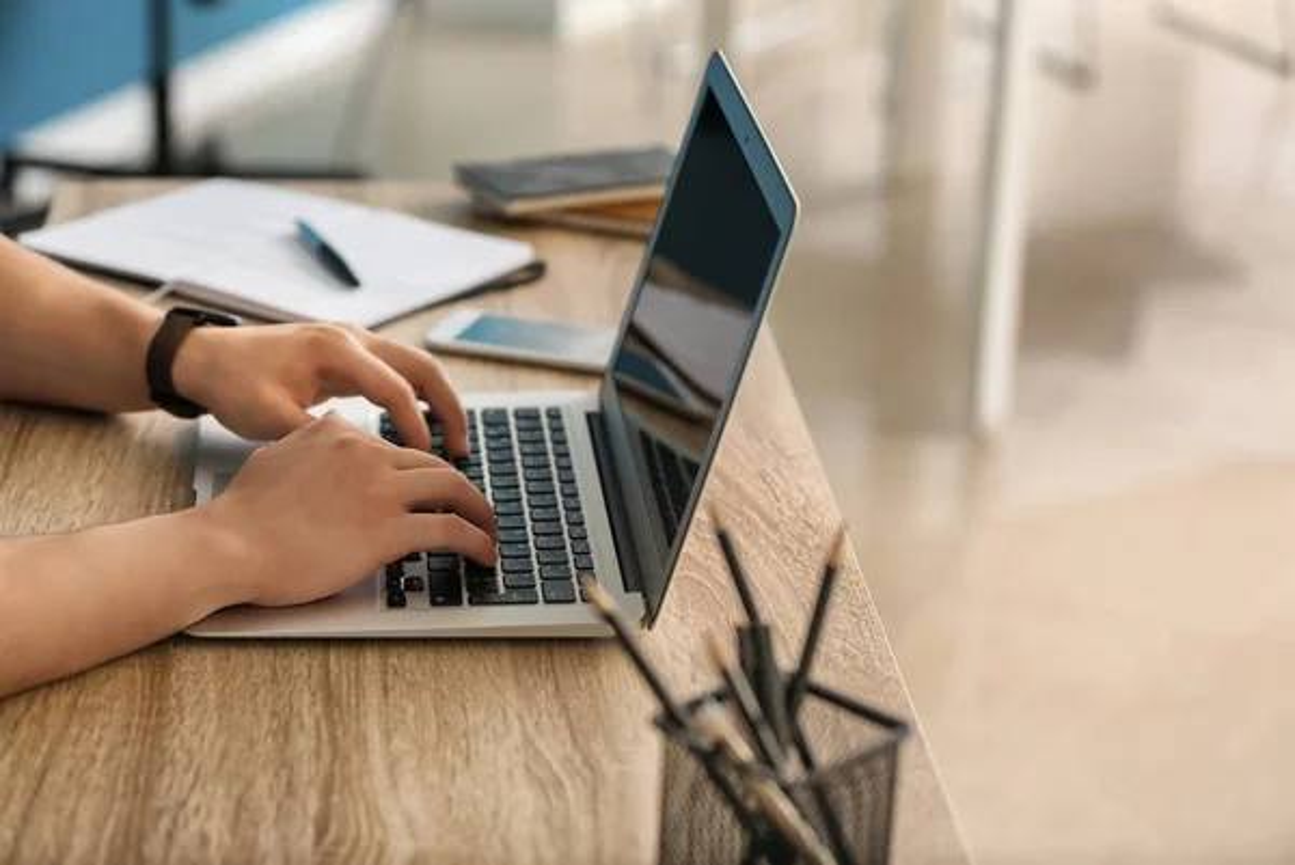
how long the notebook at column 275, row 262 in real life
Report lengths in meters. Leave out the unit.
0.38
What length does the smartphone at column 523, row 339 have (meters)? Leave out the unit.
0.13
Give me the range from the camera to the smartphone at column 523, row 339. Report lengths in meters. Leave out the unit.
2.13
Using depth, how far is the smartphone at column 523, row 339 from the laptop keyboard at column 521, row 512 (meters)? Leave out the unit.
0.32
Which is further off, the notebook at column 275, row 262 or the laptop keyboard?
notebook
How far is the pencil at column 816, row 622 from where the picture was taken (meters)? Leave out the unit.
1.39
